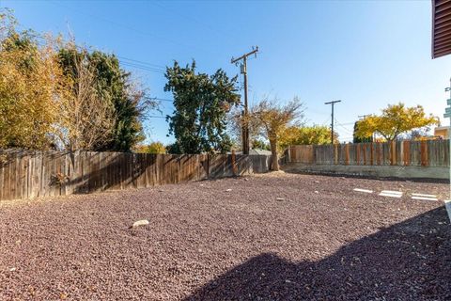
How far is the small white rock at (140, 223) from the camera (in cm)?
375.2
